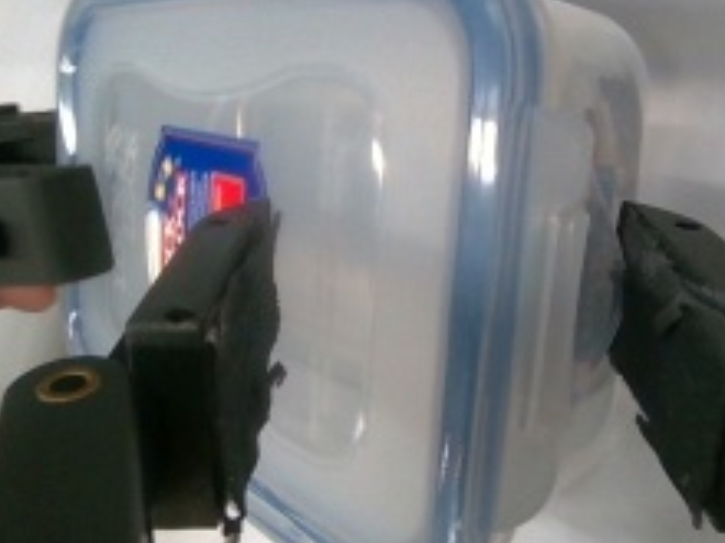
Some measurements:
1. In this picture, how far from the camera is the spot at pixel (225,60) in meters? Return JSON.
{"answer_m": 0.102}
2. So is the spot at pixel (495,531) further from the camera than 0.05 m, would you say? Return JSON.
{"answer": true}
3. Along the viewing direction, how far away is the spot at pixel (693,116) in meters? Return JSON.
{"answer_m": 0.126}
